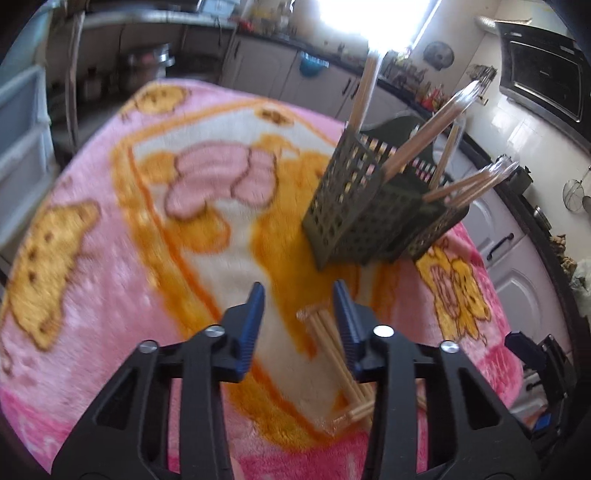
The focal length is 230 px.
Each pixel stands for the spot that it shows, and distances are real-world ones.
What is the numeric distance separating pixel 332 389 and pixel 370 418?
47 mm

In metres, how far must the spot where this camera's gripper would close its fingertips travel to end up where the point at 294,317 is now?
0.060

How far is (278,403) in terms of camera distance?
0.130 m

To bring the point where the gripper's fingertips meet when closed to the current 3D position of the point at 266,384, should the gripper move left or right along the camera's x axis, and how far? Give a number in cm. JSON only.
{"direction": "left", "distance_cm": 2.1}

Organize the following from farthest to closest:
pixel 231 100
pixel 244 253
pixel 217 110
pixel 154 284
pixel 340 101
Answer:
pixel 340 101 → pixel 231 100 → pixel 217 110 → pixel 244 253 → pixel 154 284

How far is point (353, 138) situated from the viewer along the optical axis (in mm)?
174

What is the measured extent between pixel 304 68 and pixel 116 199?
4.448 feet

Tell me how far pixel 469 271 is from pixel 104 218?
1.850ft

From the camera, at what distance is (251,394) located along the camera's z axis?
12.9cm

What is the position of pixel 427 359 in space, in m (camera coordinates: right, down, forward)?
(0.048, 0.045, 0.063)

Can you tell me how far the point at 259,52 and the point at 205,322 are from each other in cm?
153.6

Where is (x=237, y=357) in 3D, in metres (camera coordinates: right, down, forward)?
(-0.020, 0.043, 0.070)

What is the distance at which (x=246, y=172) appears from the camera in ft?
0.917

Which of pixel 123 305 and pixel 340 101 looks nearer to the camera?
pixel 123 305

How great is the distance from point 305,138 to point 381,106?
1.229 m

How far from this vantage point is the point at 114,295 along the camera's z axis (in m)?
0.131

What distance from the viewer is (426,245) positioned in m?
0.272

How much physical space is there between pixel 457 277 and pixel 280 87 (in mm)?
1449

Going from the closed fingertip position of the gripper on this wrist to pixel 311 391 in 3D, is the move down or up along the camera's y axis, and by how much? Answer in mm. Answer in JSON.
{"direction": "down", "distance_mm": 84}

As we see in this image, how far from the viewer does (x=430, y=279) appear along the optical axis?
282 millimetres

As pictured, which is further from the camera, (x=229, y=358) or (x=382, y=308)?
(x=382, y=308)

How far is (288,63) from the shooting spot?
3.694 feet

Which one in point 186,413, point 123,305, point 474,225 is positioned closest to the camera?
point 186,413

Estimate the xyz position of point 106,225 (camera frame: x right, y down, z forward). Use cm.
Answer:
(-17.9, -1.0, 16.1)

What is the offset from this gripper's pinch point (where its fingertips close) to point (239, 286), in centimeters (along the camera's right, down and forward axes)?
(-4.6, 0.8, 5.1)

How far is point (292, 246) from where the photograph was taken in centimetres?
23.1

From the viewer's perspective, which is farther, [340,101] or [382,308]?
[340,101]
